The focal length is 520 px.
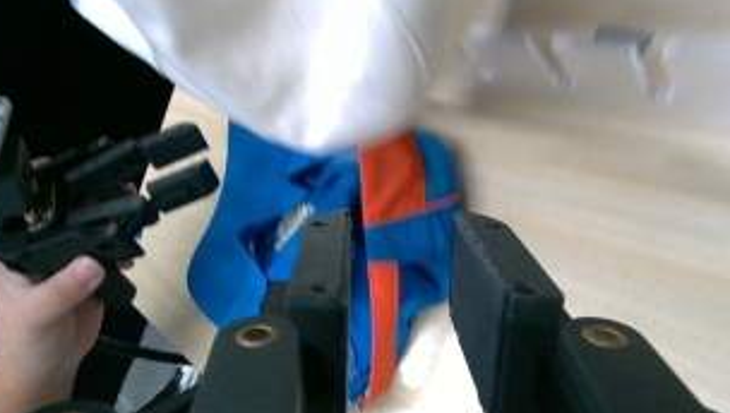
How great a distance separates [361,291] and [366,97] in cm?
14.5

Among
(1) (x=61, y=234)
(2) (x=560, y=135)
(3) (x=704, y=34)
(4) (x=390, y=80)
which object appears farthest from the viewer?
(1) (x=61, y=234)

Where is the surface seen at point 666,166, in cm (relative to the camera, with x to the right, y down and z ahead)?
(12.5, -1.6, 21.7)

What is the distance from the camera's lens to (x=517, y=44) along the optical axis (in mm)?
276

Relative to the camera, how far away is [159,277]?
1.529 feet

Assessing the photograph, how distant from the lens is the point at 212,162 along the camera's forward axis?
1.474 feet

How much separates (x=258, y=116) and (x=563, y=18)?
177mm

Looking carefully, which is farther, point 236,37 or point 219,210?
point 219,210

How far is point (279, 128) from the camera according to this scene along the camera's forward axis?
0.168 m

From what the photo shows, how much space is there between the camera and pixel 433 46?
0.438ft

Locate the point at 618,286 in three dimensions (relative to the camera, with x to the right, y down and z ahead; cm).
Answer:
(10.6, 3.4, 21.9)

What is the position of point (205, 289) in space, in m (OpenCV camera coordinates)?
(-0.116, 0.060, 0.377)

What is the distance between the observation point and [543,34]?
0.267 meters

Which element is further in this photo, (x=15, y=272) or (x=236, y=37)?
(x=15, y=272)

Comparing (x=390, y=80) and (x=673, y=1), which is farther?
(x=673, y=1)

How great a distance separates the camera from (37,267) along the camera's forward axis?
0.975 ft

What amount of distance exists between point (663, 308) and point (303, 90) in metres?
0.164

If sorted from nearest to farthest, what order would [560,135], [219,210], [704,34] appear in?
[704,34] → [560,135] → [219,210]

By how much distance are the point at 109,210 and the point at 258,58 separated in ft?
0.641

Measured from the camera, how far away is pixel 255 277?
35.7 centimetres

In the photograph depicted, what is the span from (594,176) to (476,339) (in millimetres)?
176

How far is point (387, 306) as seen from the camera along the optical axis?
0.250 meters
